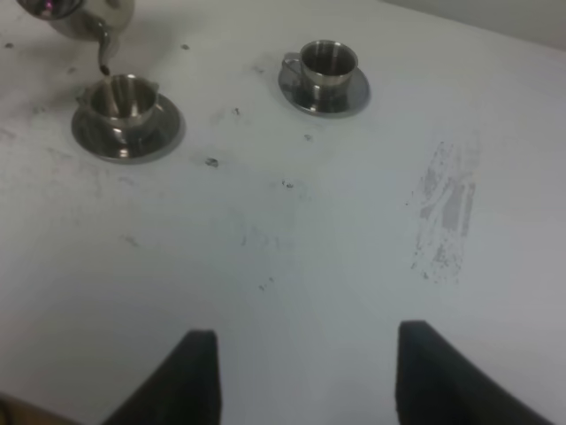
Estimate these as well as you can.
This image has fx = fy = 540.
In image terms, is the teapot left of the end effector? Yep
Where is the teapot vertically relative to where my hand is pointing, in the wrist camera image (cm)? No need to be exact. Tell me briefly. Looks like 5 cm up.
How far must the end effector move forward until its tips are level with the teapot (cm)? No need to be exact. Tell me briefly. Estimated 36 cm.
